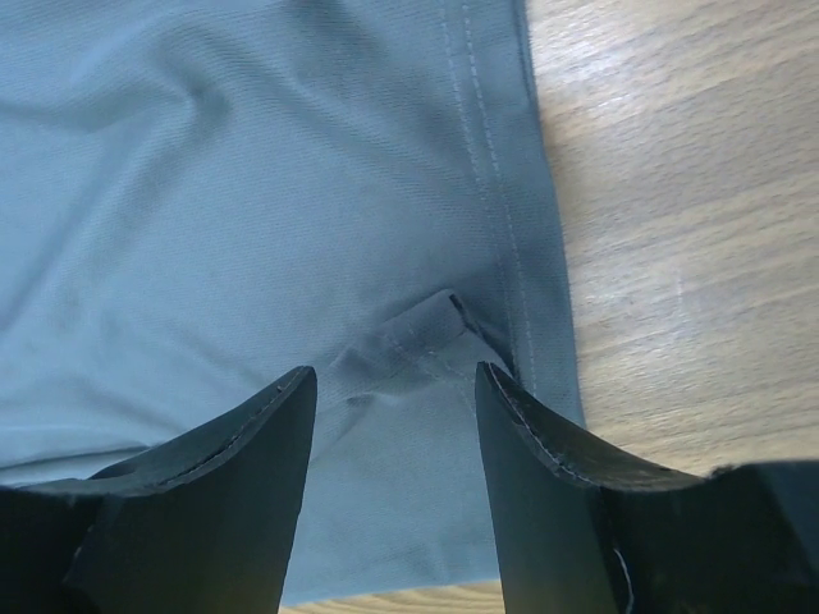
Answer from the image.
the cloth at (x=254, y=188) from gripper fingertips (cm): 8.8
